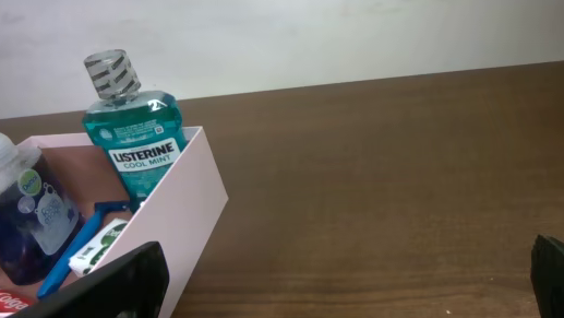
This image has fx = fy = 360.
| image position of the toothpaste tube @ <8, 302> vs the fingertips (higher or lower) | lower |
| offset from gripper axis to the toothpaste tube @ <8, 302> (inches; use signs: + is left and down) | (+9.9, +6.3) |
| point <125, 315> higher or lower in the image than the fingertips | lower |
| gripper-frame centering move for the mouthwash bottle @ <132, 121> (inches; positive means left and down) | (+6.9, +1.8) |
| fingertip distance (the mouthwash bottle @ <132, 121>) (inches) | 10.7 |
